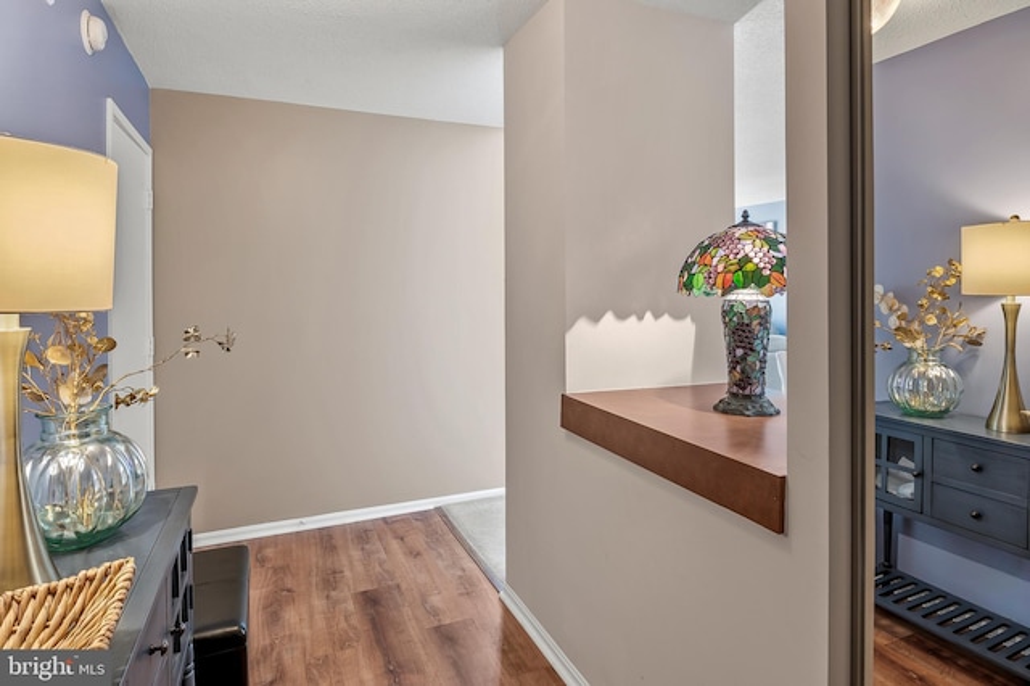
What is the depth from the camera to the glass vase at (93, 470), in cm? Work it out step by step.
Edge pixels: (83, 412), (83, 548)
Actual span across the line of sight ≈ 26.5 cm
Span in pixels = 548 - 412 = 136 px
Focal length ≈ 610 px
Distance = focal length * actual span / span in pixels = 610 * 26.5 / 136 = 118.9 cm
